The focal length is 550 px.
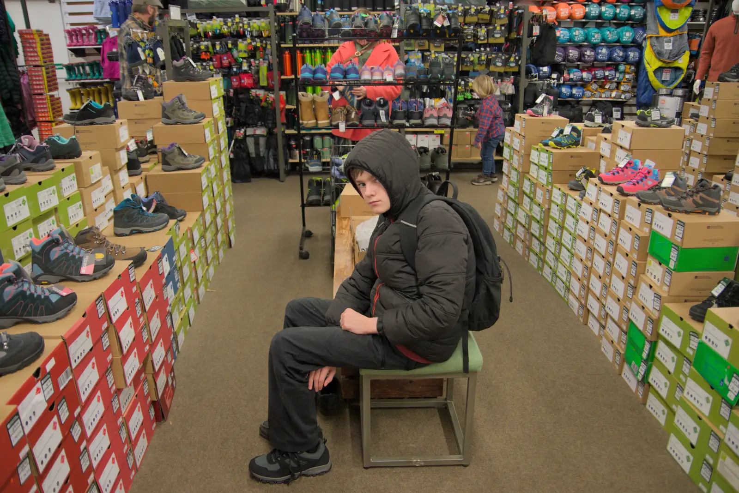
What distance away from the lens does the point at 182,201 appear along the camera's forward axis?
12.1 ft

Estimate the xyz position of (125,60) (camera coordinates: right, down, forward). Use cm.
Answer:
(-195, -149, 442)

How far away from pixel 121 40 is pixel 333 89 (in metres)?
1.81

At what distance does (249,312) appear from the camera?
350 cm

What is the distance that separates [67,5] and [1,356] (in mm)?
7489

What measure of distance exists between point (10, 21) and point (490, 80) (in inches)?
218

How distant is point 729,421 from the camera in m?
1.88

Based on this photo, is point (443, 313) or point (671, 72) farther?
point (671, 72)

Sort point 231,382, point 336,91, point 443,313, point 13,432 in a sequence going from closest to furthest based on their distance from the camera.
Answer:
point 13,432 < point 443,313 < point 231,382 < point 336,91

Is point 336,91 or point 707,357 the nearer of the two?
point 707,357

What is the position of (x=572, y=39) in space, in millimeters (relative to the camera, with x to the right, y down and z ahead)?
(2599, -2652, 7055)

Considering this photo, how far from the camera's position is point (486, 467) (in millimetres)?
2225

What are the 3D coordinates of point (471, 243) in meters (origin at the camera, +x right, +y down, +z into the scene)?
(0.34, -0.01, 1.83)

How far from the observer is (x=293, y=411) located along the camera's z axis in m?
2.03

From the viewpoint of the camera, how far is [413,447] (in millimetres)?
2346

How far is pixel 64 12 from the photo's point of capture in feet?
24.3

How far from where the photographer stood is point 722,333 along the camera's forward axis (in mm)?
1902

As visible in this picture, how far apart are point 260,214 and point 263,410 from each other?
320 cm

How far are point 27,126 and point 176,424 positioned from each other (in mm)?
6181

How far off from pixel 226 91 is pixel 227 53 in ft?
1.53

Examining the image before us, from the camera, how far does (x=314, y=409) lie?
206 cm

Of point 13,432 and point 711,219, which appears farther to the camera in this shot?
point 711,219

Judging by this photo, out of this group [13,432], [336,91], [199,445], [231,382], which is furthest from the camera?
[336,91]
